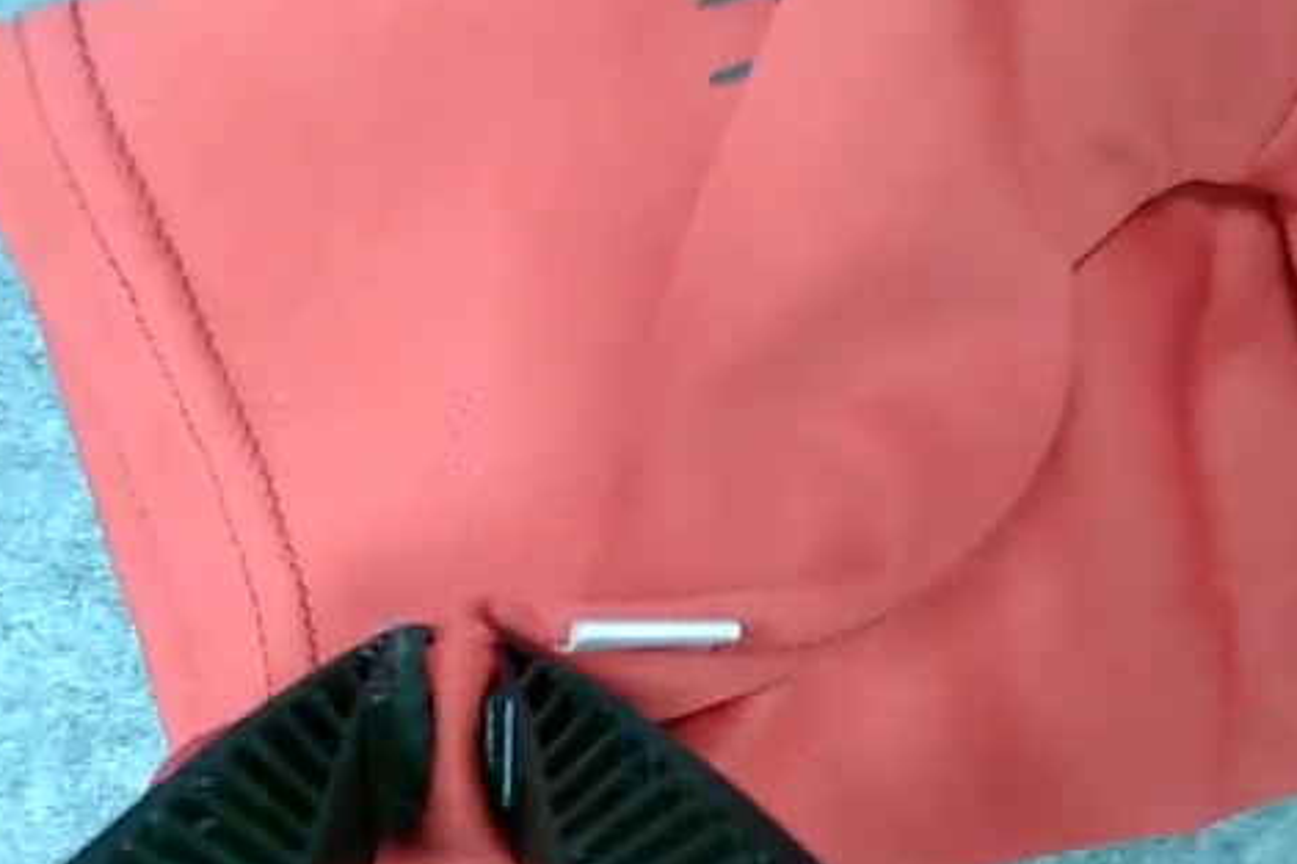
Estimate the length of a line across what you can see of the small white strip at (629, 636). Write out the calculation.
True span ≈ 2.0 cm
Endpoints: (569, 636), (740, 636)
Span in the image = 740 − 569 = 171 px
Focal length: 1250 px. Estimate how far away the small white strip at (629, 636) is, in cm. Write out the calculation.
Depth = focal length × true span ÷ span in the image = 1250 × 2.0 ÷ 171 = 14.6 cm
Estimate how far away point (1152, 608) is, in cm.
15.5
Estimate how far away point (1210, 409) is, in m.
0.151
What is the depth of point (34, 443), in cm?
16.6
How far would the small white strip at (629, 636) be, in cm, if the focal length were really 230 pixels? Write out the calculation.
Depth = focal length × true span ÷ span in the image = 230 × 2.0 ÷ 171 = 2.7 cm
